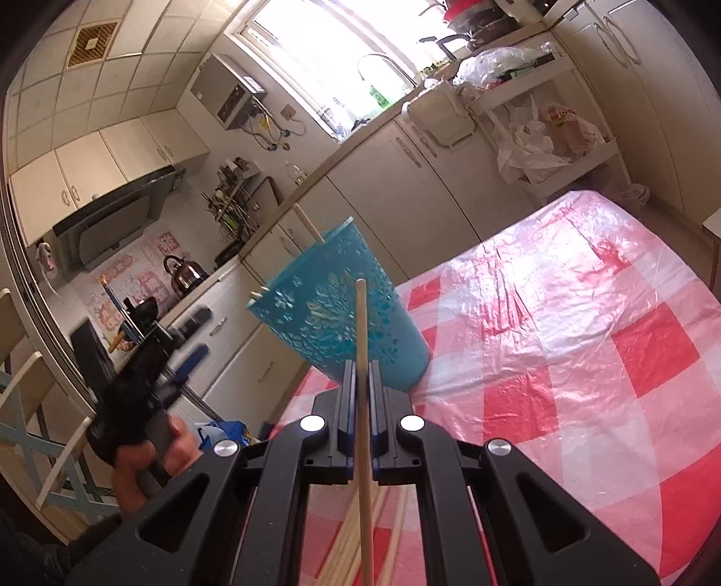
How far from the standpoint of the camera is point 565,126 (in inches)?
21.53

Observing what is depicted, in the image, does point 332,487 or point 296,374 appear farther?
point 296,374

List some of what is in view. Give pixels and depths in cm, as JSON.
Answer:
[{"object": "blue holder", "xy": [347, 316], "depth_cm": 22.3}, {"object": "checked bench", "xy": [586, 337], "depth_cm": 15.2}]

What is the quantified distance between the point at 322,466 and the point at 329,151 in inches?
67.94

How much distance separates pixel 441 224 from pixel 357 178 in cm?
38.3

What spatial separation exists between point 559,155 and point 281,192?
1642 millimetres

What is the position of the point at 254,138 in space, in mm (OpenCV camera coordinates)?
(-735, -1111, 1541)

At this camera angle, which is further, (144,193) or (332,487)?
(144,193)

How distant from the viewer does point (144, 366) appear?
15.5 centimetres

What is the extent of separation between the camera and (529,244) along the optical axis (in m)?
0.29

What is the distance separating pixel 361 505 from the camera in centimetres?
10.1

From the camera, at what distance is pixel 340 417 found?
0.09 metres

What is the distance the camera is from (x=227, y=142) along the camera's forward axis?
1.60 m

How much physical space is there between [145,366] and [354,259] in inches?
7.44

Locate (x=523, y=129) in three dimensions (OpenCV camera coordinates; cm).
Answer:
(43.5, -46.5, 54.6)

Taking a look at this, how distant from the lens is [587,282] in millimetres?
183

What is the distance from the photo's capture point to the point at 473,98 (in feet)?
1.83

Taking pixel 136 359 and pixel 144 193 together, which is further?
pixel 144 193
